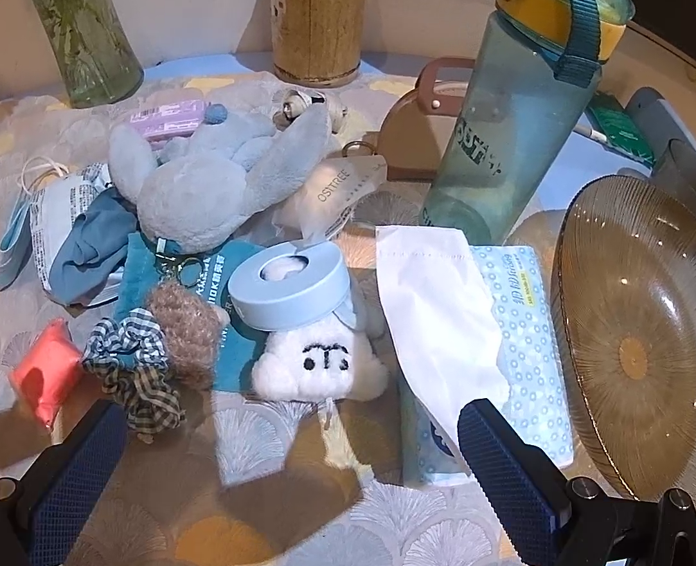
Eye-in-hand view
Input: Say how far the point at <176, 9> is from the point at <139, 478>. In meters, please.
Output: approx. 0.45 m
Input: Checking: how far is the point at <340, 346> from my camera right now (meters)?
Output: approx. 0.21 m
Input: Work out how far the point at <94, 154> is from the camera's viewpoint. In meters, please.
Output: approx. 0.30 m
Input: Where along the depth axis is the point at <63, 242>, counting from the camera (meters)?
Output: approx. 0.21 m
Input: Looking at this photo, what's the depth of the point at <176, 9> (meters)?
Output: approx. 0.33 m
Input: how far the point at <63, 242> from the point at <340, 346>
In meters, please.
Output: approx. 0.19 m
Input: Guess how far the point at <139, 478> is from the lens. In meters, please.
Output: approx. 0.19 m
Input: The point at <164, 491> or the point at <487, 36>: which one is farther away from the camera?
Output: the point at <164, 491>
